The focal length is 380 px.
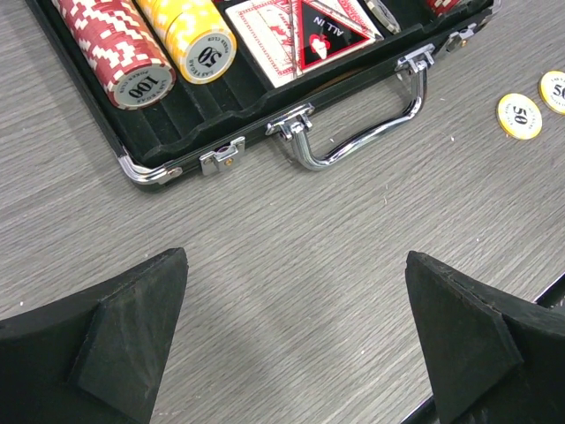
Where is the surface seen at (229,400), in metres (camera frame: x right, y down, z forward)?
(-0.030, 0.105, 0.214)

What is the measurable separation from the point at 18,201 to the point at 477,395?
0.245m

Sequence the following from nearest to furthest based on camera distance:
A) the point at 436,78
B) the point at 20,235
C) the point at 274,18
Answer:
the point at 20,235 < the point at 274,18 < the point at 436,78

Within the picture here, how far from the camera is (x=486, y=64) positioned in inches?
12.01

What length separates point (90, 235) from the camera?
0.741 feet

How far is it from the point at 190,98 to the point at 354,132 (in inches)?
4.46

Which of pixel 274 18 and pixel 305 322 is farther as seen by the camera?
pixel 274 18

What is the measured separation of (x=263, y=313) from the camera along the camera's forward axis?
0.750 ft

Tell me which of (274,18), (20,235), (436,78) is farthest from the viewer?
(436,78)

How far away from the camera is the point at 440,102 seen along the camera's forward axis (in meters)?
0.288

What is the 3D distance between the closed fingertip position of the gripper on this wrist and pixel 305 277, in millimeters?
92

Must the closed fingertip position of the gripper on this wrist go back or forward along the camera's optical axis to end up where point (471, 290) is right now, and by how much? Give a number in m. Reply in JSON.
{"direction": "back", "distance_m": 0.053}

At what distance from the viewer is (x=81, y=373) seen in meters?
0.081

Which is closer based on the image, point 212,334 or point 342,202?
point 212,334

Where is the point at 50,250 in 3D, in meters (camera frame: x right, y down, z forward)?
(-0.131, 0.022, 0.221)

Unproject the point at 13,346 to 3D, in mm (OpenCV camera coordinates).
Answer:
(-43, 22, 63)

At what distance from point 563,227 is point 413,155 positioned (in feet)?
0.424

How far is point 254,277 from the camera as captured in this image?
0.233 metres

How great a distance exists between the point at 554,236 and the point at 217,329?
25.2cm

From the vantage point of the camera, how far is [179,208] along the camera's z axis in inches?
9.35

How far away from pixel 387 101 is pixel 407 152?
42mm

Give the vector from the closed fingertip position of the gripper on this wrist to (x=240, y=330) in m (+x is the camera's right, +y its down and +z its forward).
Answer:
(-0.029, 0.051, 0.075)

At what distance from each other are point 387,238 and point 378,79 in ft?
0.371

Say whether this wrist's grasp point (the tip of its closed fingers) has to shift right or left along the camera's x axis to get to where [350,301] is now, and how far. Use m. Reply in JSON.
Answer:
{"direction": "right", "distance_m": 0.038}

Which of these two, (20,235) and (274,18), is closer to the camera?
(20,235)

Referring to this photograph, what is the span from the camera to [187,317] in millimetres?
222

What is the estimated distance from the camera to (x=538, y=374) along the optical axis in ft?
0.209
